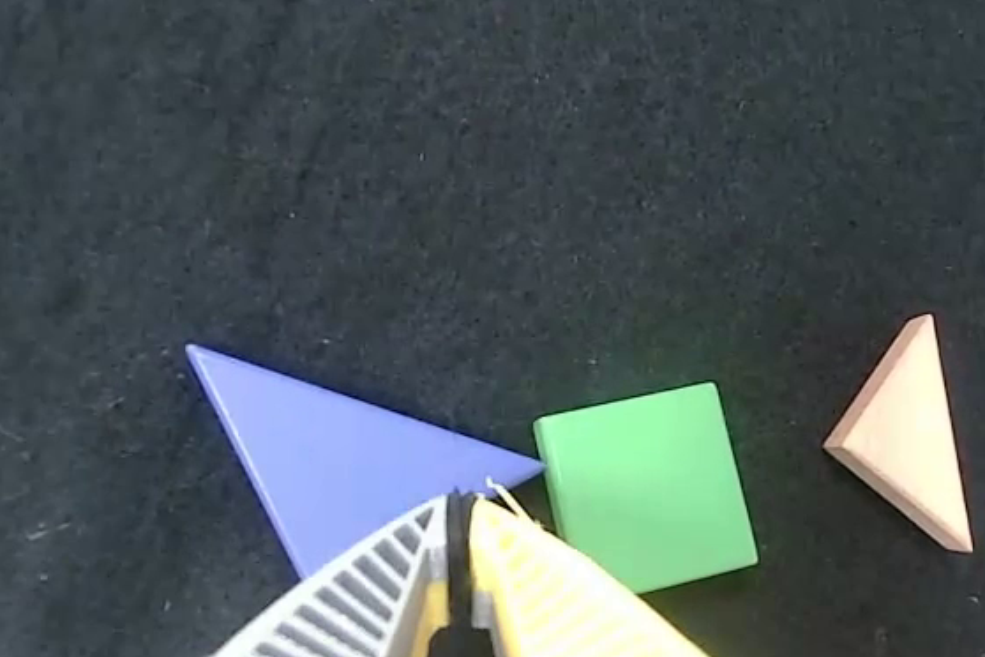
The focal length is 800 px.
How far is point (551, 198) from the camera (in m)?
0.160
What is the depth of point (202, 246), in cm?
14.8
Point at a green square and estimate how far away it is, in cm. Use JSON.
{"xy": [645, 484], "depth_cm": 14.7}
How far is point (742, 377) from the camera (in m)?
0.163
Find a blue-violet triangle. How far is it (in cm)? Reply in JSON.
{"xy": [320, 447], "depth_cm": 14.0}
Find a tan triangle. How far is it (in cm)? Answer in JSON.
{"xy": [909, 440], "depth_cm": 15.9}
